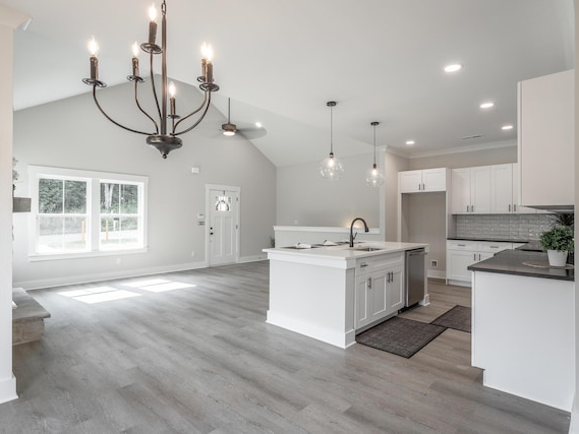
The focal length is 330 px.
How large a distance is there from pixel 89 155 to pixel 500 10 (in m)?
6.60

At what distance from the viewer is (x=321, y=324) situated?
3435 mm

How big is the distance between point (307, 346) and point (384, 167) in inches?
186

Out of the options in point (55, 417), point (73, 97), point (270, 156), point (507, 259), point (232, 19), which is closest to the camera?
point (55, 417)

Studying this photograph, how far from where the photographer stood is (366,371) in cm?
273

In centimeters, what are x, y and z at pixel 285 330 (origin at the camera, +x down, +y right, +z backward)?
(127, -5, -368)

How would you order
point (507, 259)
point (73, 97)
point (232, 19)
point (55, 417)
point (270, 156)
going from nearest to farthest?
point (55, 417) → point (232, 19) → point (507, 259) → point (73, 97) → point (270, 156)

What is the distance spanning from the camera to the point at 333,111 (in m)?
4.75

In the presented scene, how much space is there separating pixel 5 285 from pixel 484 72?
456cm

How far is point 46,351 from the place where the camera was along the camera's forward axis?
10.2 ft

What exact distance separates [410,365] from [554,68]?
323 centimetres

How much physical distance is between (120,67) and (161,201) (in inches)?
120

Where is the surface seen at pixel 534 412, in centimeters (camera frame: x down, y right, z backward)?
(128, 160, -217)

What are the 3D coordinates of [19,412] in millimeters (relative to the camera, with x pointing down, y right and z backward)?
(1265, -1746, -2147)

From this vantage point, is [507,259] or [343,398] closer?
[343,398]

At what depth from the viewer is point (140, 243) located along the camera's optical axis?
7.09 metres

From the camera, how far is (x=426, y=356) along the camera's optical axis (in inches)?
120

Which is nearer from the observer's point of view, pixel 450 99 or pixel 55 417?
pixel 55 417

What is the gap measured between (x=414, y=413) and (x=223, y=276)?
530cm

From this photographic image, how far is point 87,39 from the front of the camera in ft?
9.10

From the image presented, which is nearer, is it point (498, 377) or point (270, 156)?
point (498, 377)

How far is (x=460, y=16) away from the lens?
245 cm

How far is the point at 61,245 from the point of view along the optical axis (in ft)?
19.9
